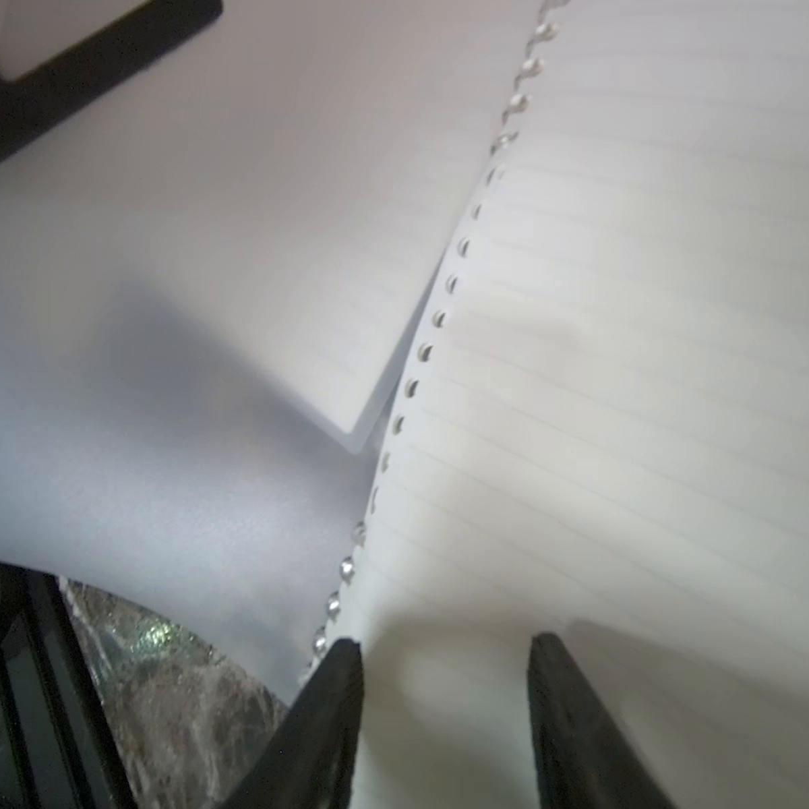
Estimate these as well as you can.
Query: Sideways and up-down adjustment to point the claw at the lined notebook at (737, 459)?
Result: About 0.057 meters right and 0.039 meters up.
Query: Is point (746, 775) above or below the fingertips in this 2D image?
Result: Point (746, 775) appears below the fingertips in the 2D image.
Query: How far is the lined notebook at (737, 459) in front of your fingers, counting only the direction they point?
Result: I'd say 0.013 meters.
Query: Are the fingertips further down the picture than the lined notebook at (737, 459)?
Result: Yes.
